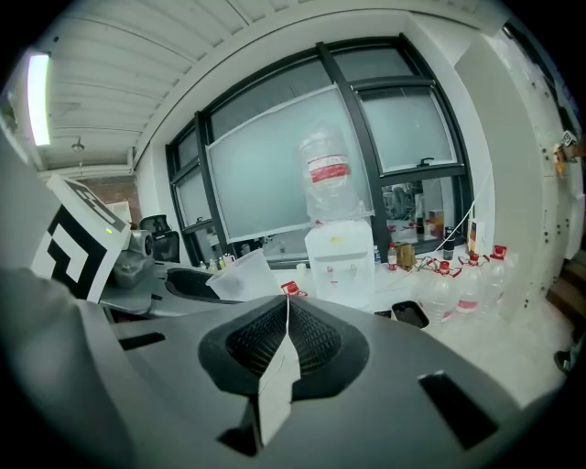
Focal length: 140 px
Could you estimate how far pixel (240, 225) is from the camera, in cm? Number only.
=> 152.8
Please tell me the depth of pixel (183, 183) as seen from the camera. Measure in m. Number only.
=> 1.714
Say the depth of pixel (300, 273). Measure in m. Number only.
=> 1.132
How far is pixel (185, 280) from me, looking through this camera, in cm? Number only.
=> 12.2
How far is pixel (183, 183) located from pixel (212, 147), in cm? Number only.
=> 78.9
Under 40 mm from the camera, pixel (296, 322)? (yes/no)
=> No
